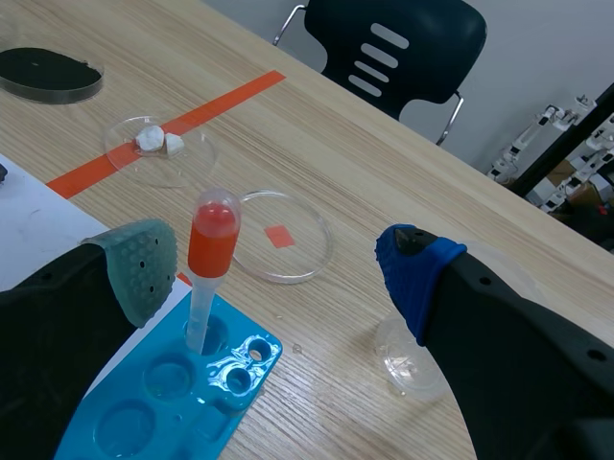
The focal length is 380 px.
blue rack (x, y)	(145, 407)
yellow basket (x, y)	No yellow basket in this image
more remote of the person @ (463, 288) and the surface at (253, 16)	No person in view
